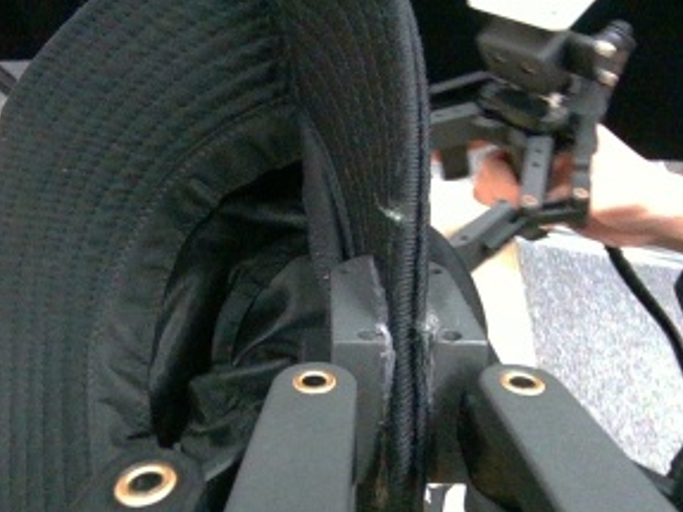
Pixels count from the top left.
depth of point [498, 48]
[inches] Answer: 10.3 in
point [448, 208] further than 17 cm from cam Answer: yes
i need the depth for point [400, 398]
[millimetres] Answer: 80 mm
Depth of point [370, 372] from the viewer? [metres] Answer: 0.079 m
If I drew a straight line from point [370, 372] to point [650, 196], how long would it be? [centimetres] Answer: 30.9 cm
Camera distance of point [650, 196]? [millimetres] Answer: 319 mm
